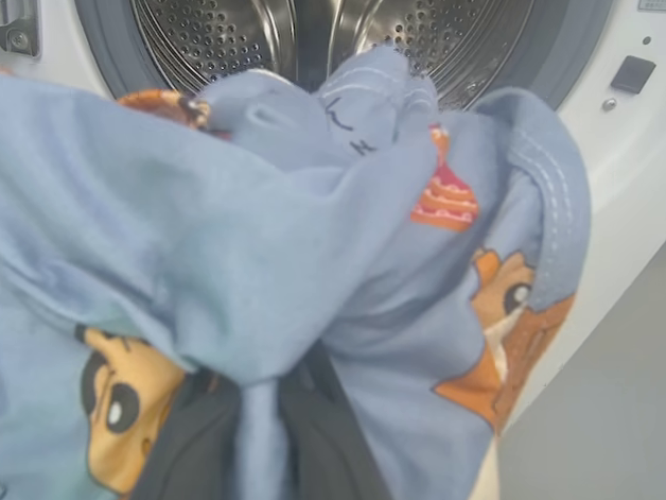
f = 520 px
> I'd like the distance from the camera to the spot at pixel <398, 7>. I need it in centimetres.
64.2 cm
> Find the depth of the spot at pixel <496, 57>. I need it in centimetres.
40.5 cm
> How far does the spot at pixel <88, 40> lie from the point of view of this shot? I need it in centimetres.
31.0 cm
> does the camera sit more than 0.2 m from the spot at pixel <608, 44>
yes
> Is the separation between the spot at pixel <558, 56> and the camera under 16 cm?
no
